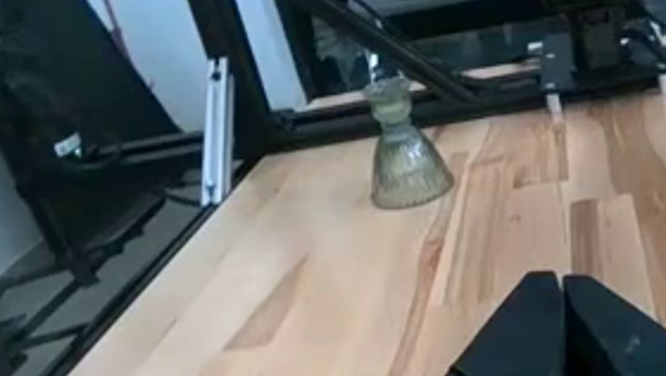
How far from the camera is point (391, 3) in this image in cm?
124.3

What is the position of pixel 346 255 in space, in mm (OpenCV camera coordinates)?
(12, 48, 566)

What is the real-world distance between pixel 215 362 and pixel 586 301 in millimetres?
419

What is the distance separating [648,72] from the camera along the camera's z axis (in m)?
0.690

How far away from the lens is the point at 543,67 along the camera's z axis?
76.5 cm

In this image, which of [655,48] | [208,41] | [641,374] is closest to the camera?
[641,374]

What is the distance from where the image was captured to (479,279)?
18.87 inches

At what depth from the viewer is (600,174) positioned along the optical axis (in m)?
0.563

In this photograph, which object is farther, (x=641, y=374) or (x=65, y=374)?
(x=65, y=374)

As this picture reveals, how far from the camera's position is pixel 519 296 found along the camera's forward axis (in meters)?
0.095

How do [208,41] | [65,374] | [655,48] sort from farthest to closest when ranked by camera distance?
[208,41], [655,48], [65,374]

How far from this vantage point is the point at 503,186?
59.2 centimetres

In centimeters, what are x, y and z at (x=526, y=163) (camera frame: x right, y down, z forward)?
(16.1, -2.1, 62.4)

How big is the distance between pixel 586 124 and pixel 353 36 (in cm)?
26.1

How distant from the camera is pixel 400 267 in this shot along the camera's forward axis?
1.720ft

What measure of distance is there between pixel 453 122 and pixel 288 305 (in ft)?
1.062

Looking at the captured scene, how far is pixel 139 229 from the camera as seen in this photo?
2.493ft

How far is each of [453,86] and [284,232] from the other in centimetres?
24.8

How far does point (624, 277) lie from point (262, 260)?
281 millimetres

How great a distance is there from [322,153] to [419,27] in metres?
0.486

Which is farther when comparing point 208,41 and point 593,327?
point 208,41

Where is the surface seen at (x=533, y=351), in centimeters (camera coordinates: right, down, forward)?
(2.1, 1.7, 7.7)
